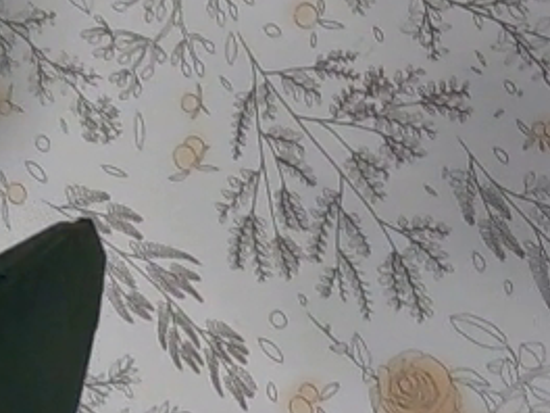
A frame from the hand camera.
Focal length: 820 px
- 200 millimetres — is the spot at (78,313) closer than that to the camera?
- yes
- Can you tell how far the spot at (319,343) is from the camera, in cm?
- 29.3 centimetres
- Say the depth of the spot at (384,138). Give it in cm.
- 28.4 centimetres
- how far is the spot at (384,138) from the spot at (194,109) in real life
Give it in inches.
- 2.9 inches
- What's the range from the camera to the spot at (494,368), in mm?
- 274 millimetres
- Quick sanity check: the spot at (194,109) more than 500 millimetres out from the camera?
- no
